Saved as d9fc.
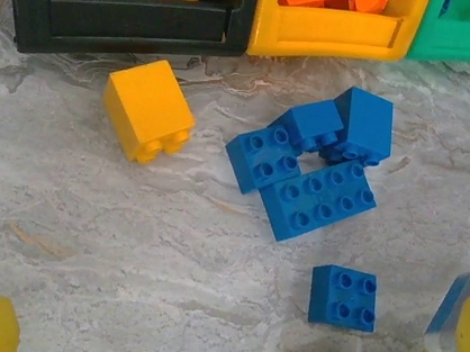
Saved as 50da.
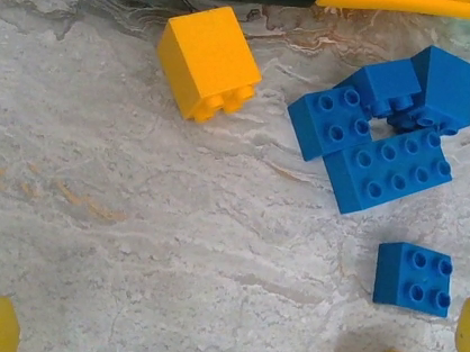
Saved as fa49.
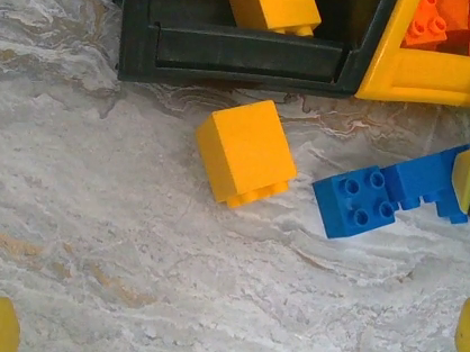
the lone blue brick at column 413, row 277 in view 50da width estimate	3.7cm
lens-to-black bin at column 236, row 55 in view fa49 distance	20.0cm
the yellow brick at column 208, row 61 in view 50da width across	4.3cm
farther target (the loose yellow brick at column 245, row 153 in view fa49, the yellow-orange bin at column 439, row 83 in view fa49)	The yellow-orange bin
